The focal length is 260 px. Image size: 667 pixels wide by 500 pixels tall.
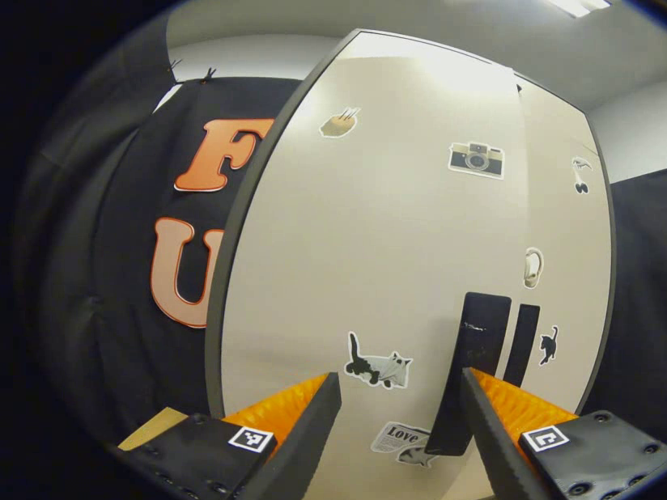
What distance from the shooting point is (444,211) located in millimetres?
215

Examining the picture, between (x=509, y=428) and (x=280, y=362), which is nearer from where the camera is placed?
(x=509, y=428)

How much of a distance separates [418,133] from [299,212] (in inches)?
6.04

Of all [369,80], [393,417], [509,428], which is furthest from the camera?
[369,80]

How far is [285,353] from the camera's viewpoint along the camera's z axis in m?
0.20

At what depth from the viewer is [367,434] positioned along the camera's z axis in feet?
0.59

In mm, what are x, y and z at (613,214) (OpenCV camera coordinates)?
(439, -74, 228)

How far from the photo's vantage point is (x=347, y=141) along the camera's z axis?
239mm

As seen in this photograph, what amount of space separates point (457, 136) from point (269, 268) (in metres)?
0.24

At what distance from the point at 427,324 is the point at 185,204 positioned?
2.214 ft

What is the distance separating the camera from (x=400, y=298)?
0.20 metres

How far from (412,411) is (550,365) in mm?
189

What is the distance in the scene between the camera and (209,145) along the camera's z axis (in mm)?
644

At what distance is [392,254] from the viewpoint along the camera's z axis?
8.31 inches

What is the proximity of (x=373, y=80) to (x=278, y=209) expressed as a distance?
0.22m

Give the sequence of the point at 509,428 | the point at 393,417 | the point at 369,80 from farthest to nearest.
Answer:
1. the point at 369,80
2. the point at 393,417
3. the point at 509,428

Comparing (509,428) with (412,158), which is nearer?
(509,428)

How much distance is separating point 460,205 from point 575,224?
196 millimetres

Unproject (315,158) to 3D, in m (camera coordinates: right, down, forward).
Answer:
(-0.021, -0.100, 0.237)

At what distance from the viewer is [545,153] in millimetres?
243

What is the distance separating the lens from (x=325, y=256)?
21.7 centimetres

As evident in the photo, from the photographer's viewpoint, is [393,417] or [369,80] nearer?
[393,417]

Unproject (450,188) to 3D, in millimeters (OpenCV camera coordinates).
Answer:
(107, -68, 219)
